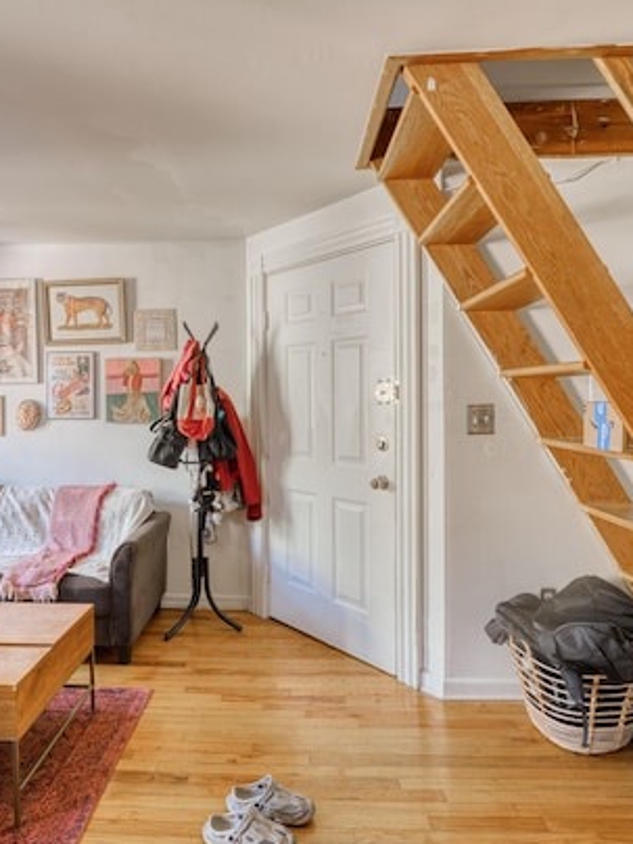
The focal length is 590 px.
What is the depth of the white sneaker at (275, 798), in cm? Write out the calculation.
Edges: (228, 792), (314, 813)
Real size parallel to the image plane ≈ 27.0 cm
Apparent size = √((314 − 228)² + (813 − 792)²) = 89 px
Distance from the camera = focal length × real size ÷ apparent size = 590 × 27.0 ÷ 89 = 179.0 cm
